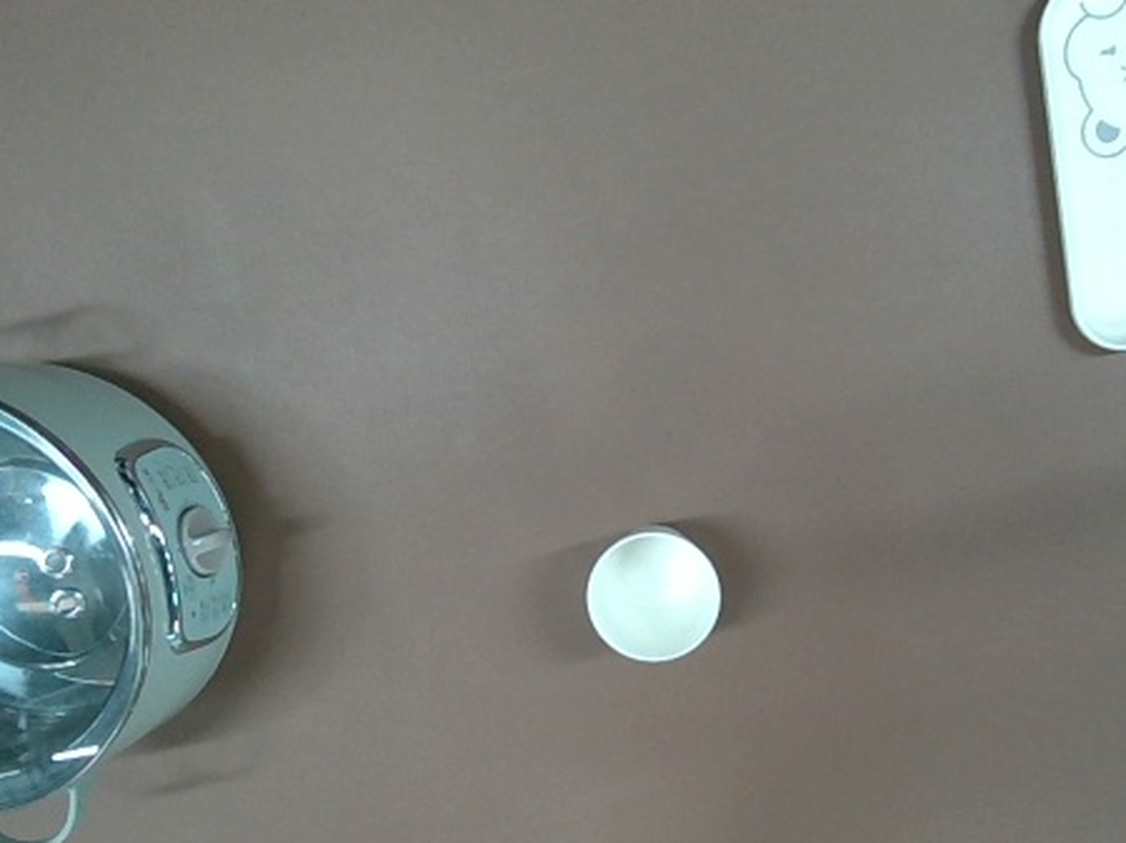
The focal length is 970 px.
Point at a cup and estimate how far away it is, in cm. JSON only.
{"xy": [656, 584], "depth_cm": 57.1}
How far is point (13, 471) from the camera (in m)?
0.56
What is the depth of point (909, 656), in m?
0.65
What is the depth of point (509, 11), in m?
0.57
